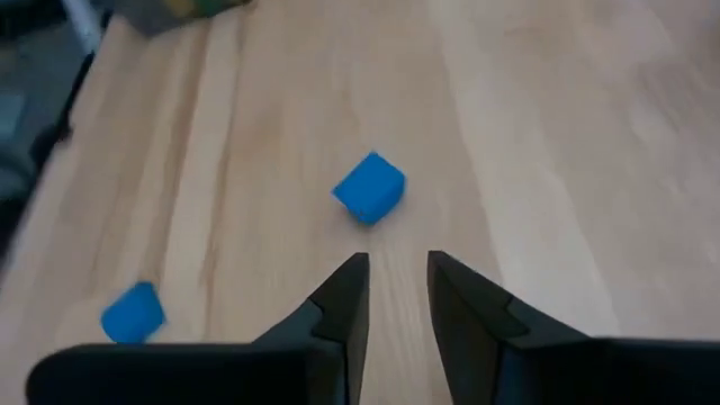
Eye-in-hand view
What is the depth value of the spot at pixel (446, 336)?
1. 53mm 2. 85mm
2
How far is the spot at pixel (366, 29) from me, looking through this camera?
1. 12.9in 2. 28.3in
1
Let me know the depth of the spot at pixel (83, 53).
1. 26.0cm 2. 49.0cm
2
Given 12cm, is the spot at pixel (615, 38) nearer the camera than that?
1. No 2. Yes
1
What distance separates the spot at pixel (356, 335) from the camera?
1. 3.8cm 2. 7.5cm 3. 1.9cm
2
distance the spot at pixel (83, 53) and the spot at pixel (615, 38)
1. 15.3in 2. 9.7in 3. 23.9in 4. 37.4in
3
